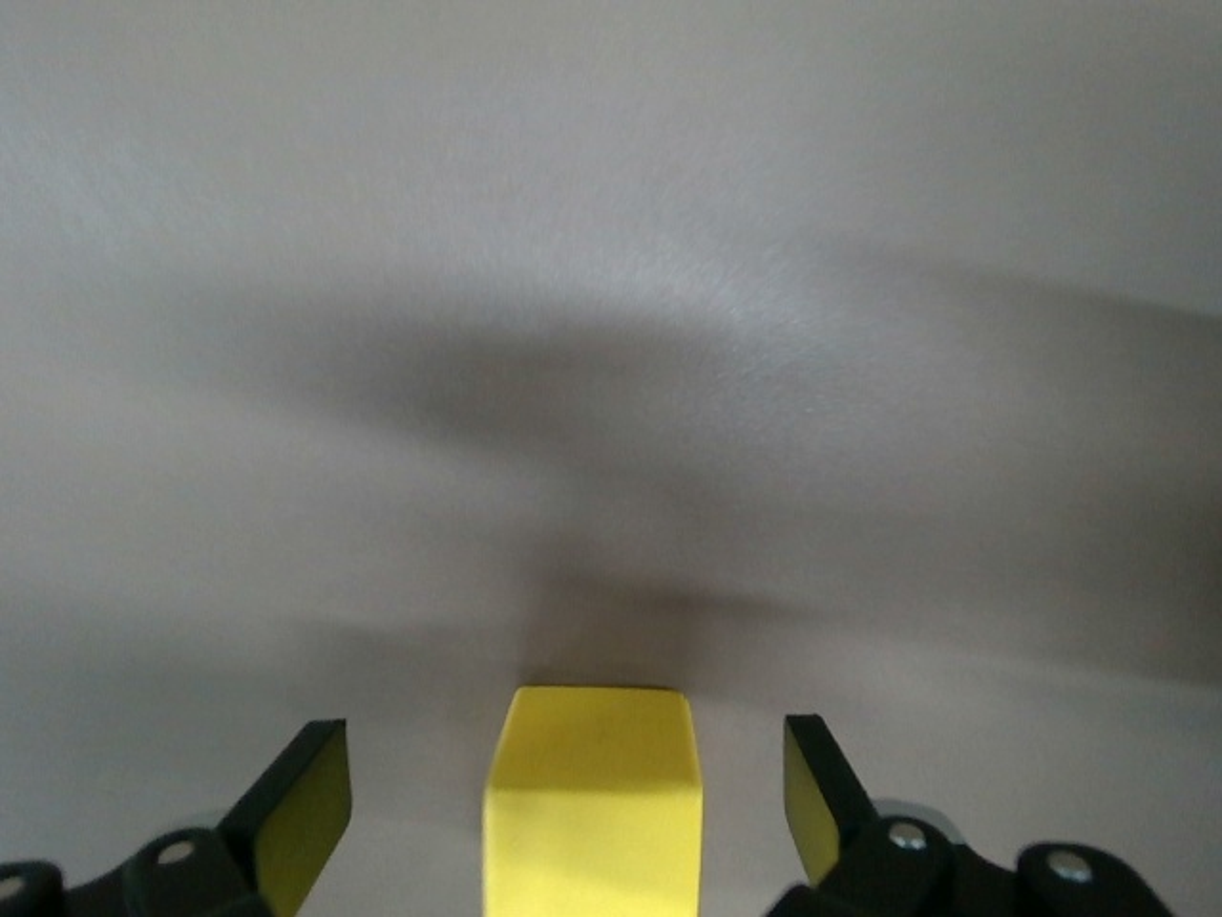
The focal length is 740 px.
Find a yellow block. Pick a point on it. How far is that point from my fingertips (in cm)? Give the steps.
Where the fingertips would meet: at (567, 730), depth ≈ 16.4 cm
Yellow block: at (594, 784), depth ≈ 16.3 cm
Ahead = object depth - fingertip depth = 16.3 - 16.4 = -0.1 cm
Right of the fingertips ≈ 0.6 cm
Down from the fingertips ≈ 1.2 cm
Total distance = √(ahead² + right² + down²) = √((-0.1)² + 0.6² + 1.2²) = 1.3 cm
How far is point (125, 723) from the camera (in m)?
0.214
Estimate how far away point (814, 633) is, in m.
0.206
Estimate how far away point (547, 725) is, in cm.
18.7
